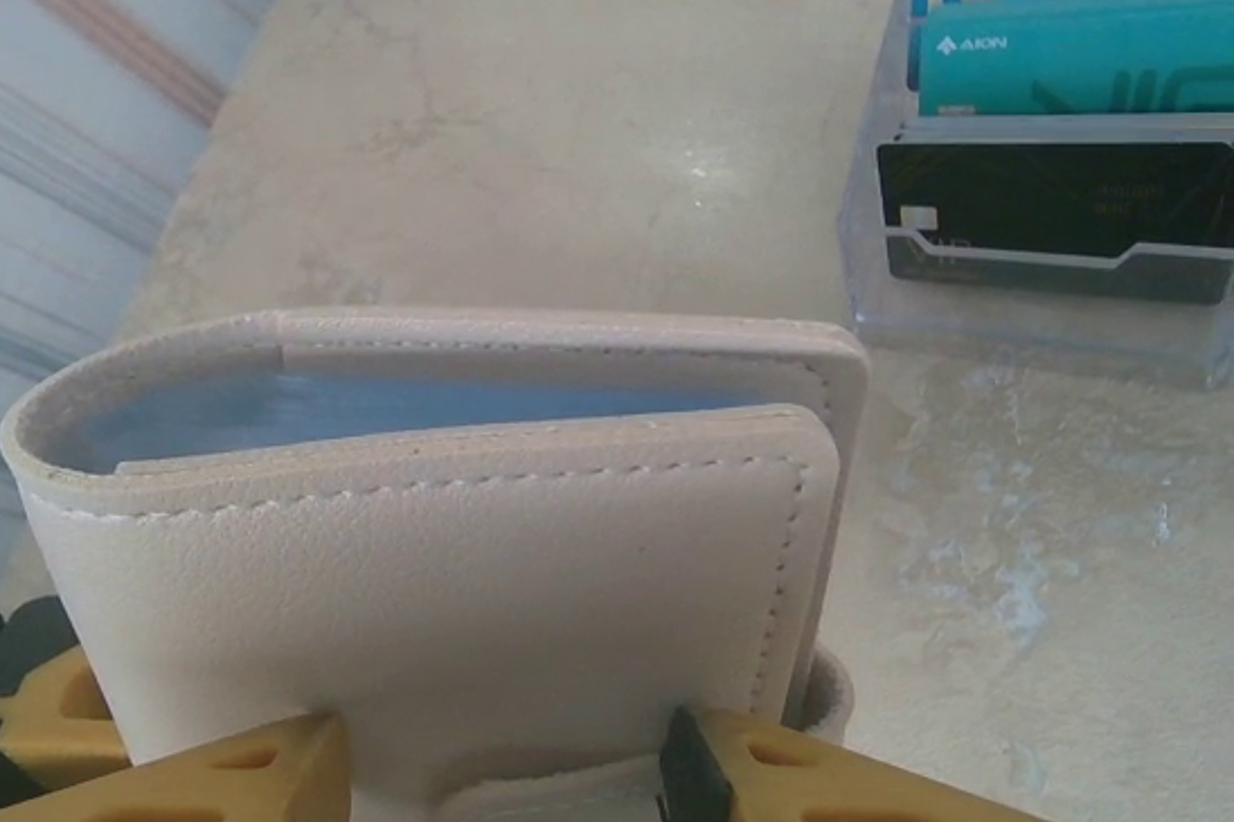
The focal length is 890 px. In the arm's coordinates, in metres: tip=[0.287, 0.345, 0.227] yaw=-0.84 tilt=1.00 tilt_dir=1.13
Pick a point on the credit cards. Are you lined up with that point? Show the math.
Credit cards: at (1077, 66)
Where the gripper would land, going straight down: (514, 753)
Error right in the image ~ 0.088 m
Error up in the image ~ 0.187 m
Image right, in the arm's axes = (cos(yaw), sin(yaw)) = (cos(-0.84), sin(-0.84)) = (0.667, -0.745)
Image up, in the arm's axes = (-sin(yaw), cos(yaw)) = (0.745, 0.667)
Move = error right * image right + error up * image up = 0.088 * (0.667, -0.745) + 0.187 * (0.745, 0.667) = (0.198, 0.059) m
Target = tip + move = (0.287, 0.345) + (0.198, 0.059) = (0.485, 0.404) m
Distance to move = sqrt(0.198**2 + 0.059**2) = 0.207 m
Lined up (within 0.02 m)? 0.207 >= 0.02, so no
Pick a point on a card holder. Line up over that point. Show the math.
Card holder: at (446, 507)
Where the gripper would land, going straight down: (514, 753)
Error right in the image ~ 0.012 m (as if seen from straight overhead; perspective puts the point's pixel left of the landing spot)
Error up in the image ~ 0.016 m
Image right, in the arm's axes = (cos(yaw), sin(yaw)) = (cos(-0.84), sin(-0.84)) = (0.667, -0.745)
Image up, in the arm's axes = (-sin(yaw), cos(yaw)) = (0.745, 0.667)
Move = error right * image right + error up * image up = 0.012 * (0.667, -0.745) + 0.016 * (0.745, 0.667) = (0.020, 0.002) m
Target = tip + move = (0.287, 0.345) + (0.020, 0.002) = (0.307, 0.347) m
Distance to move = sqrt(0.020**2 + 0.002**2) = 0.02010 m
Lined up before moving (within 0.02 m)? 0.02010 >= 0.02, so no
